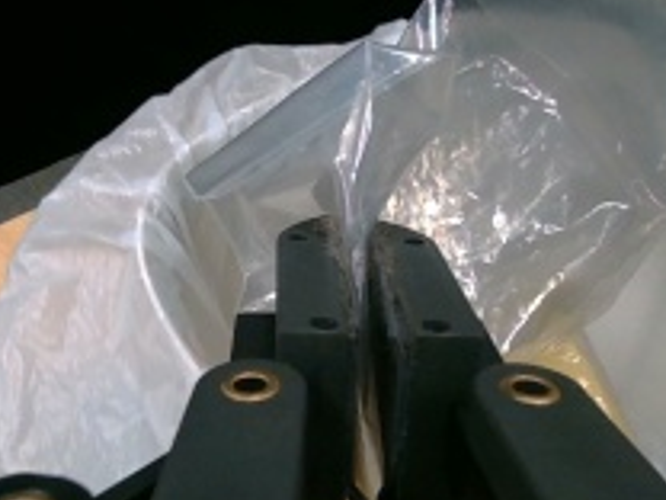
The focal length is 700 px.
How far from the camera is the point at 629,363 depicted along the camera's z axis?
31.4cm

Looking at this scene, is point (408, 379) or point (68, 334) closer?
point (408, 379)

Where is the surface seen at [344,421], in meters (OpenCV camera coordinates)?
(0.001, 0.021, 0.084)

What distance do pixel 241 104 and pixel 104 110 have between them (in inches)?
45.06

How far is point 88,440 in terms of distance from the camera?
0.582ft

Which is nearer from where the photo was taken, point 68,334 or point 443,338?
point 443,338

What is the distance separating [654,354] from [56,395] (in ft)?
0.792

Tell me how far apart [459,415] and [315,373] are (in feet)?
0.056

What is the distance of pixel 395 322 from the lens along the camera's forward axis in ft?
0.286

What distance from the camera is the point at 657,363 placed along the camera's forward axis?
11.85 inches

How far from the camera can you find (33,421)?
0.178 metres

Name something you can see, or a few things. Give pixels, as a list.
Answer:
- clear plastic bag (513, 133)

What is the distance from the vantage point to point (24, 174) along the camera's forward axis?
133.3 cm

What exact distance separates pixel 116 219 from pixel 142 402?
0.062 meters

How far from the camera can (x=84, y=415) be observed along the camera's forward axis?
0.182 metres

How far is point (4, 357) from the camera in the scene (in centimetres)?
18.8

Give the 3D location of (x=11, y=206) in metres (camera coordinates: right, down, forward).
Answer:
(-0.654, -0.088, 1.375)

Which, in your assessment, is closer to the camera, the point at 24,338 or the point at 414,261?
the point at 414,261
